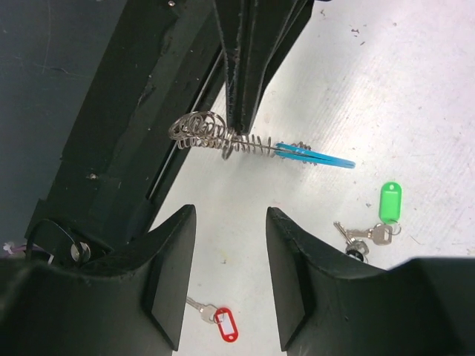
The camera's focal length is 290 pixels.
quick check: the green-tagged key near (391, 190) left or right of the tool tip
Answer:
right
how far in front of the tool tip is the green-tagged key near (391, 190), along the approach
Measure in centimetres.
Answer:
12
